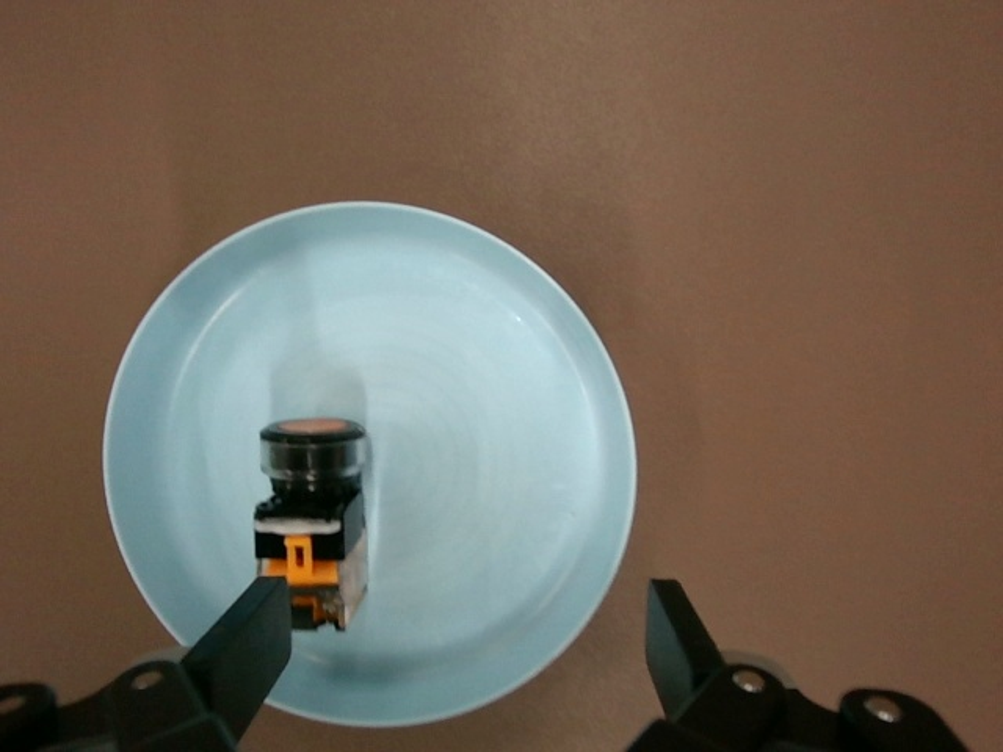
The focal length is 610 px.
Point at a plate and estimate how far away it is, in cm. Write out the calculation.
Position in the image: (469, 392)
Endpoints: (148, 313), (594, 611)
Size in the image = sqrt((594 - 148)**2 + (611 - 313)**2) = 536 px
Real size ~ 18.6 cm
Distance = focal length * real size / size in the image = 610 * 18.6 / 536 = 21.2 cm
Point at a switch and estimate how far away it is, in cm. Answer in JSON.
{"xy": [312, 503], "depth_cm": 19.5}
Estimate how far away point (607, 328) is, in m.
0.224
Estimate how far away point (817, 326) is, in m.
0.222
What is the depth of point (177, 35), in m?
0.215
